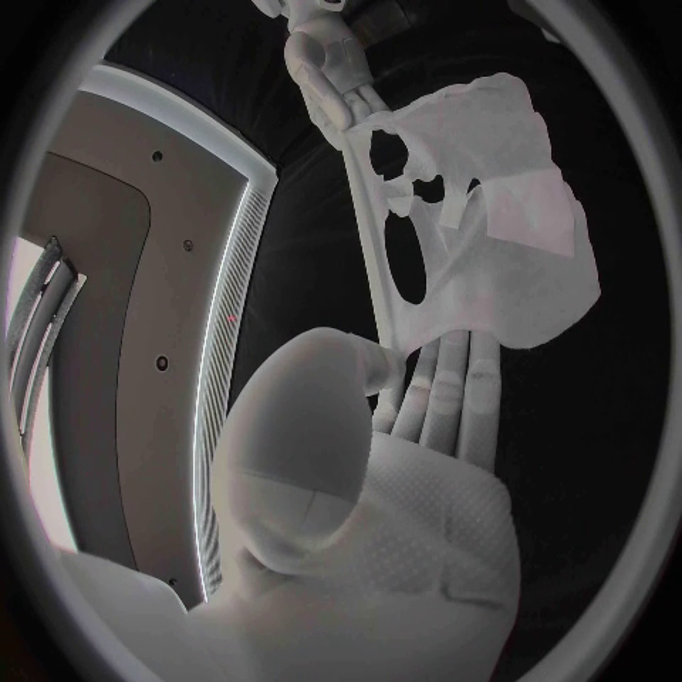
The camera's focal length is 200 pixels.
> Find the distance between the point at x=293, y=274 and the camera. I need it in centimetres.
90.2 centimetres
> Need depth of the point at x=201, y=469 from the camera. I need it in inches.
36.9 inches
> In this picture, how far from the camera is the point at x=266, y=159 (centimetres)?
122.7 centimetres
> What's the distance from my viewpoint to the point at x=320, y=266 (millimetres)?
780 millimetres
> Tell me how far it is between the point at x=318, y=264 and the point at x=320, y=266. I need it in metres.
0.013 metres
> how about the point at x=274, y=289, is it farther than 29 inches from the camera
Yes
